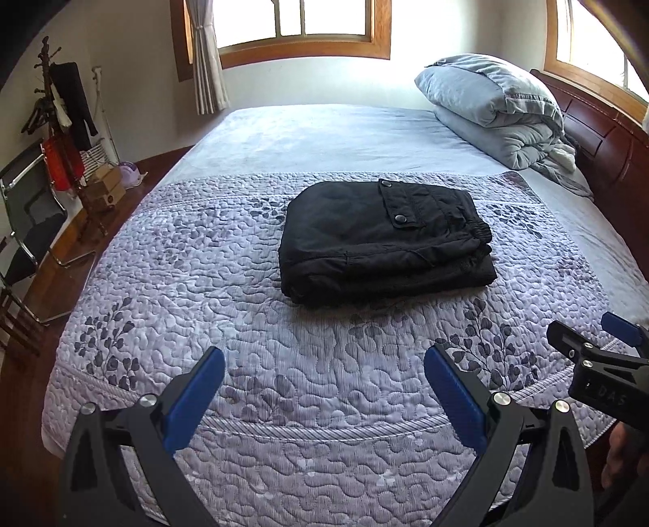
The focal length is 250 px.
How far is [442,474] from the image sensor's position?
19.7 centimetres

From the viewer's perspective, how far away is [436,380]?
0.102 m

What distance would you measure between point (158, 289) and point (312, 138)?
76.5 cm

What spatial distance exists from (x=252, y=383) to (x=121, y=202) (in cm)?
223.2

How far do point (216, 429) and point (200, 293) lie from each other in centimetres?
21.4

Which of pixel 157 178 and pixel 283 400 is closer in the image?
pixel 283 400

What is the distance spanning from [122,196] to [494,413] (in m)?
2.531

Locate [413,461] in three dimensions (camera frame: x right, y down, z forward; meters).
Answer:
(0.101, 0.210, 0.215)

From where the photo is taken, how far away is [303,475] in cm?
20.8

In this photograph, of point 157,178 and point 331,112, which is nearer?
point 331,112

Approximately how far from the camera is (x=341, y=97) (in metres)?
1.530

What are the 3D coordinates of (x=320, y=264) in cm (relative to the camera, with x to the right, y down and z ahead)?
(-0.6, -1.5, 30.4)

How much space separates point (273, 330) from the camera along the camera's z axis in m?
0.325

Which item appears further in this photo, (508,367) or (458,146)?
(458,146)

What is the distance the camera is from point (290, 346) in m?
0.310

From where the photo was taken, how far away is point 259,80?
54.59 inches

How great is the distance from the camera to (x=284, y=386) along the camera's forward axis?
27.4cm

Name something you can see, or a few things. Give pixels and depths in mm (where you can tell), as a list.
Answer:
- purple quilted bedspread (284, 365): 292 mm
- coat stand (47, 78)
- black pants (381, 239): 352 mm
- pillow (495, 110): 647 mm
